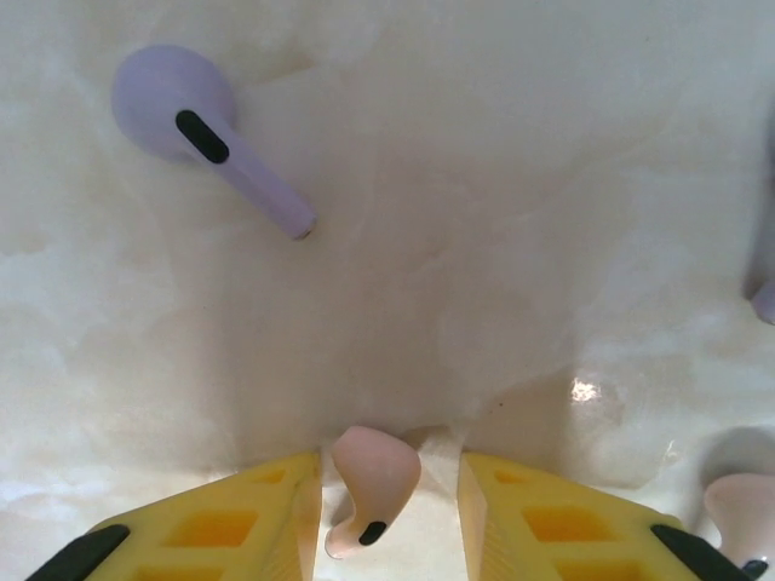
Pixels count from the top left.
With the camera turned upside down around its lens axis, which side of the pink earbud at 373,476 would the lilac earbud at 200,121 be on, left or right? right
After swapping the pink earbud at 373,476 with the lilac earbud at 200,121, is the lilac earbud at 200,121 on the right or left side of the pink earbud at 373,476, as seen by the camera? right
